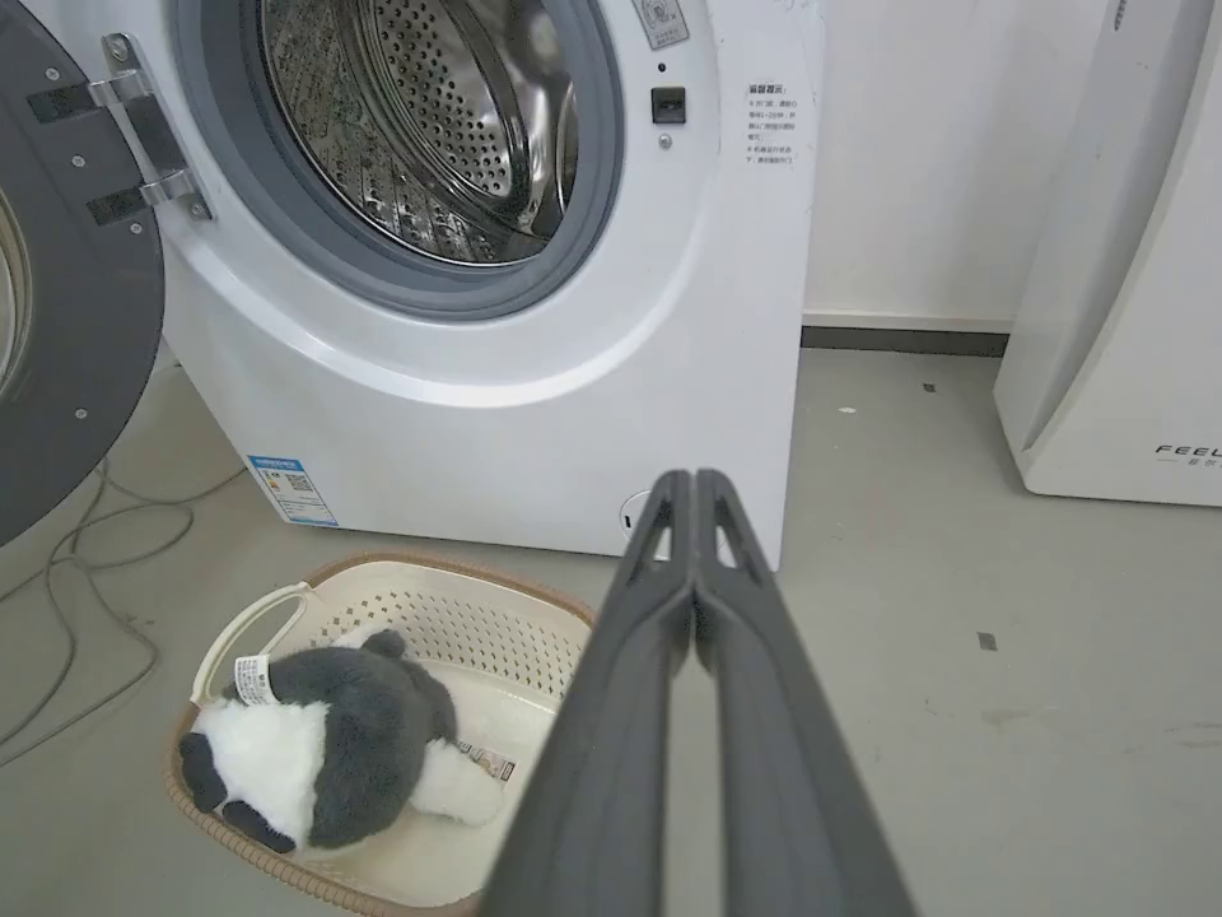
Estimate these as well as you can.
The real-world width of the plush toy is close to 5 inches.
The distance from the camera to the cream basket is 23 inches.
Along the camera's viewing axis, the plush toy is 16 inches out.
